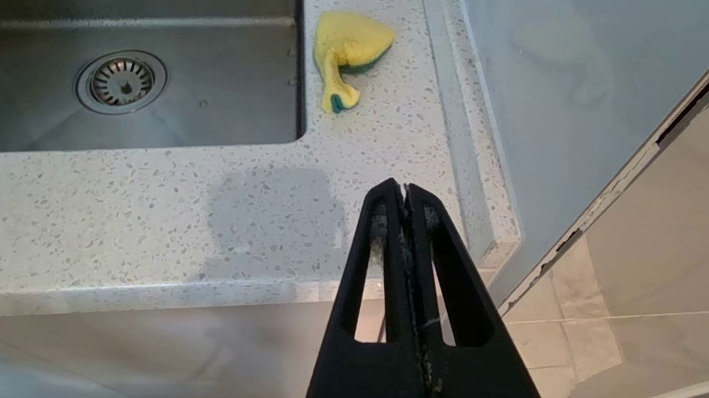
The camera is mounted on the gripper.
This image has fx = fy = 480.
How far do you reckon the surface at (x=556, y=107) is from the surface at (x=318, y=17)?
Around 245 mm.
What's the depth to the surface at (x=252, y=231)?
309 mm.
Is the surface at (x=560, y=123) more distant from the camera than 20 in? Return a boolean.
False
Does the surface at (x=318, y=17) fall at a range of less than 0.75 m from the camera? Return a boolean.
True
